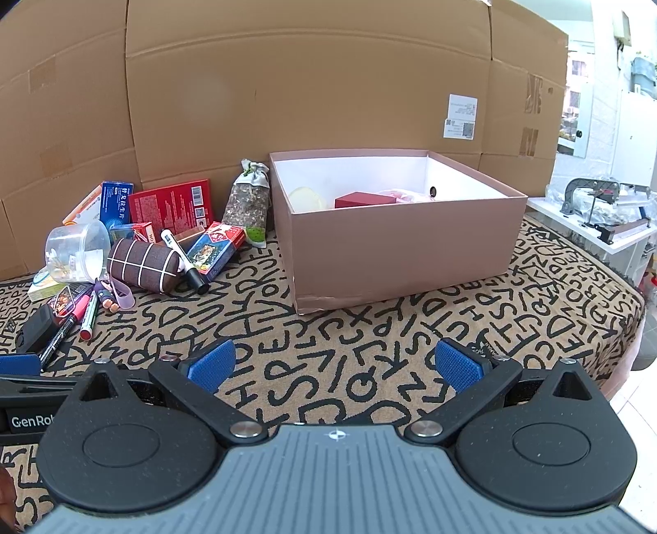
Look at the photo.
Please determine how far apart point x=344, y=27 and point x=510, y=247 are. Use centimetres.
roughly 42.5 centimetres

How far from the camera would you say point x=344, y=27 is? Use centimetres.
38.7 centimetres, roughly.

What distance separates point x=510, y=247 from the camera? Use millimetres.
Its depth is about 373 millimetres.

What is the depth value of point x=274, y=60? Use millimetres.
Around 391 millimetres.

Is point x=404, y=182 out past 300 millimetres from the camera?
yes

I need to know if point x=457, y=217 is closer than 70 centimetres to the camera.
yes

